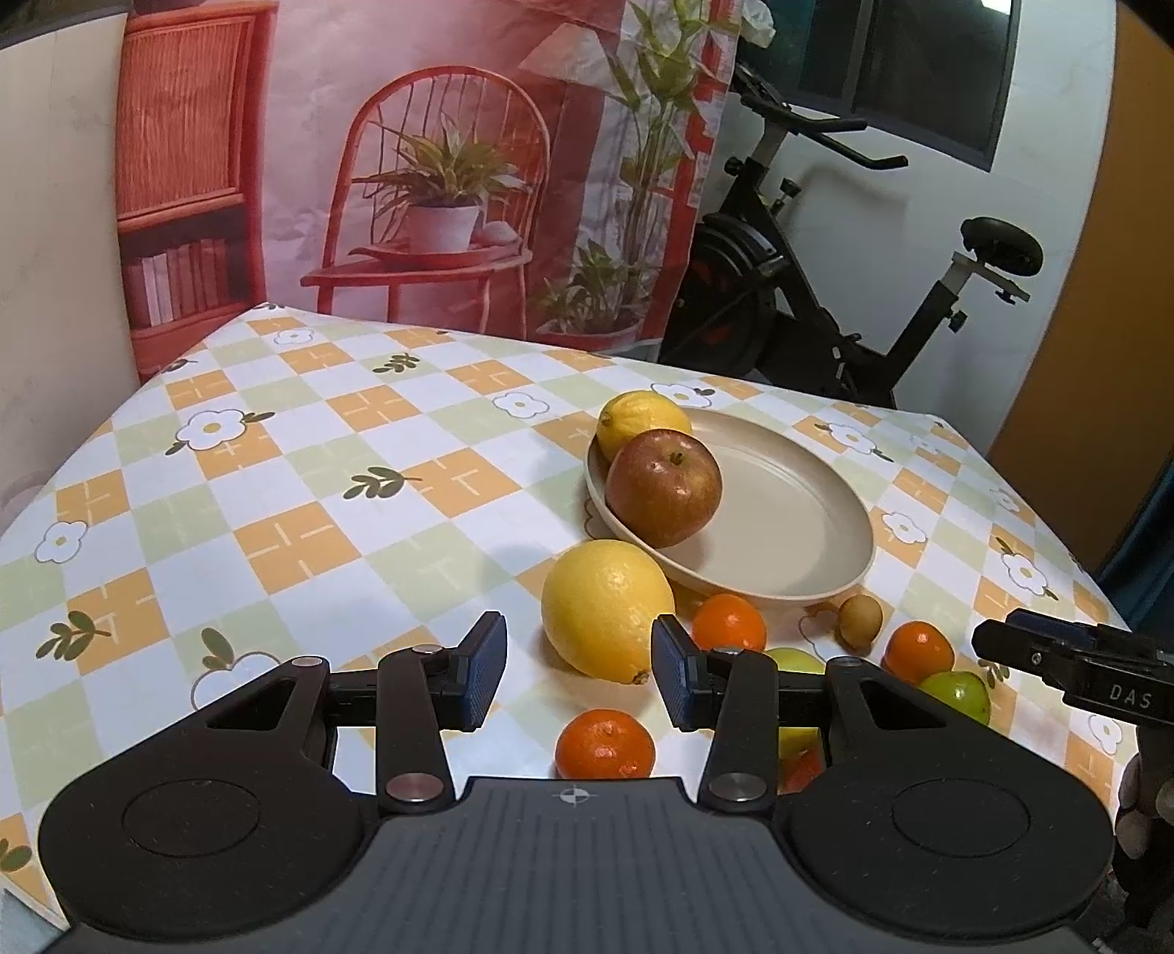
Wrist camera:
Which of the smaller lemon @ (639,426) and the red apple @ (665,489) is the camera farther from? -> the smaller lemon
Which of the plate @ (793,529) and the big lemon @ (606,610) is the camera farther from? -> the plate
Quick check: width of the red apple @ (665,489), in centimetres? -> 6.1 centimetres
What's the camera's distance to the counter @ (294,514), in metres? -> 0.283 metres
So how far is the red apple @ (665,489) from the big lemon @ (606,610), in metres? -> 0.085 metres
